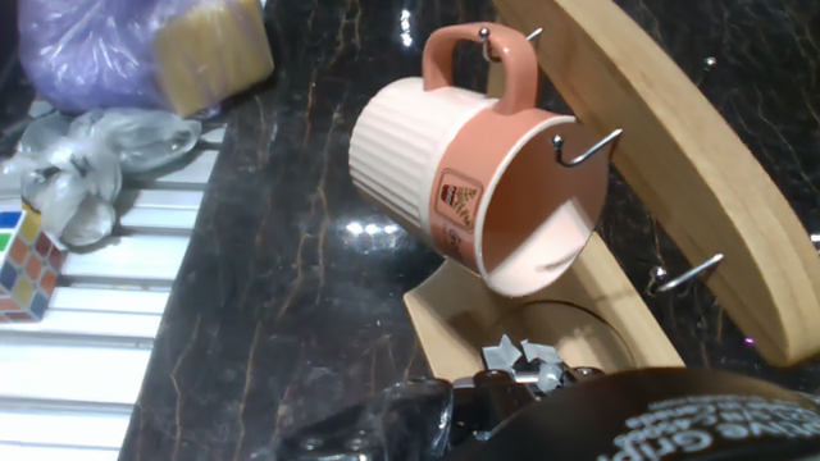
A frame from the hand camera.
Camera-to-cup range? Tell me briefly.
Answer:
Close to 23.5 centimetres.
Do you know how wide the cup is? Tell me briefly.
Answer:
That'd be about 8.2 centimetres.
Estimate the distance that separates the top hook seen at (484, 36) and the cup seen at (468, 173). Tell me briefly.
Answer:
About 5.5 centimetres apart.
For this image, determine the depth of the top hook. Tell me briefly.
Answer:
It's about 23.2 centimetres away.
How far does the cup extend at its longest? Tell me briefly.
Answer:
It measures roughly 12.2 centimetres.
